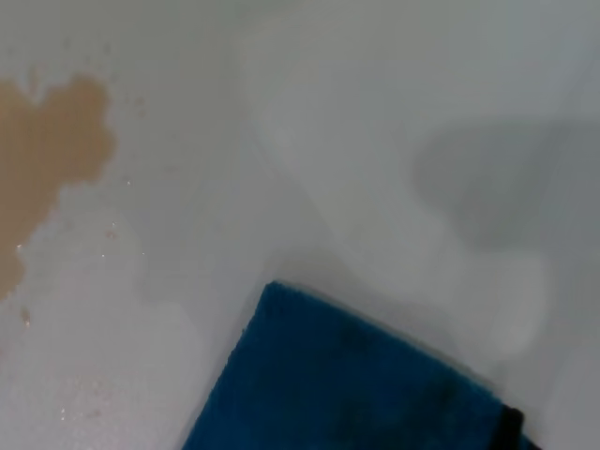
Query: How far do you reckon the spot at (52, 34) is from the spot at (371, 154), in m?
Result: about 0.144m
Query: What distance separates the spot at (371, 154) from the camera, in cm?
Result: about 24.5cm
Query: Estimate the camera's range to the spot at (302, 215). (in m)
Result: about 0.238m
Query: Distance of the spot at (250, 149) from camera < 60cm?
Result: yes
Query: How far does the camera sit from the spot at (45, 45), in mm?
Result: about 240mm
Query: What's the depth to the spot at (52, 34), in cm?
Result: about 24.1cm
